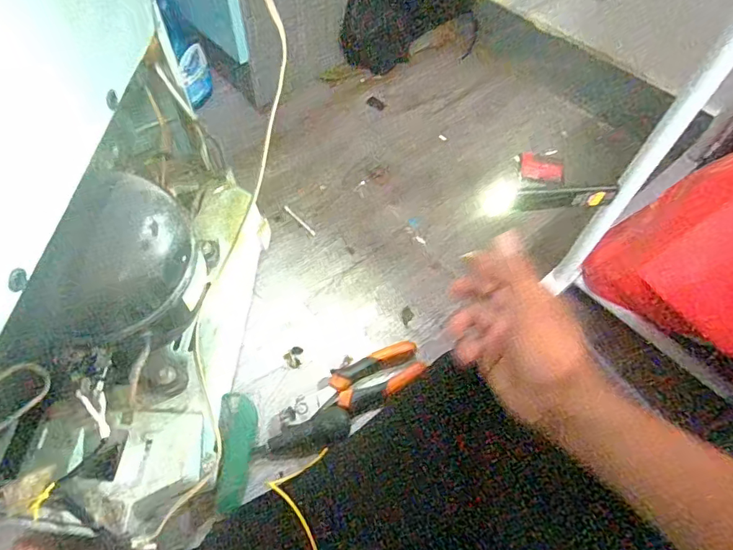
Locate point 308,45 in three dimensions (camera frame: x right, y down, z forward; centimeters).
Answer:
(-11.0, -43.2, 89.2)

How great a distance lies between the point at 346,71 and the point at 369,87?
57 millimetres

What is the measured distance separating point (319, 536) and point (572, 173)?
0.649 metres

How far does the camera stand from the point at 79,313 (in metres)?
0.385

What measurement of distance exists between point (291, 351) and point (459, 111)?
20.90 inches

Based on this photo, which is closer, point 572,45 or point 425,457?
point 425,457

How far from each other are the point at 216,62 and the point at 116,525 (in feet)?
2.386

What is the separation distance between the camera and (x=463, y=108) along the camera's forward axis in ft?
2.860

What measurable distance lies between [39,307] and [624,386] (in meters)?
0.627

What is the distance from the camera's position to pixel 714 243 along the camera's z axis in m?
0.495

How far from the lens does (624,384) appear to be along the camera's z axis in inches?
24.34

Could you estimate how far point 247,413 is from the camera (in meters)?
0.569

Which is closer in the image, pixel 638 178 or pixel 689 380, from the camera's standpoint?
pixel 638 178

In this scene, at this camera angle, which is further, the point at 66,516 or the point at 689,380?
the point at 689,380

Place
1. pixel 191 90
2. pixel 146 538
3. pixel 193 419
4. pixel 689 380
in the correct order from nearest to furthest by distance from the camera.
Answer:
pixel 146 538 < pixel 193 419 < pixel 689 380 < pixel 191 90

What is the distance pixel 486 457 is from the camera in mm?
512

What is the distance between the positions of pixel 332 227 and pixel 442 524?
416 mm

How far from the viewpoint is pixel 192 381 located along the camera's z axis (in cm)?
52.1

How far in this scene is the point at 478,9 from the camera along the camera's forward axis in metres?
0.876

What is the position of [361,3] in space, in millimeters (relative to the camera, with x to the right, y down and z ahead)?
(-10, -495, 868)

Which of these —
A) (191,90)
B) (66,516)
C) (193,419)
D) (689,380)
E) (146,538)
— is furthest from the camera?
(191,90)

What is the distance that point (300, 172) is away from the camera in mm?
785

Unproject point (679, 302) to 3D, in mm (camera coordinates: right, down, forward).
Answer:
(321, 28, 528)
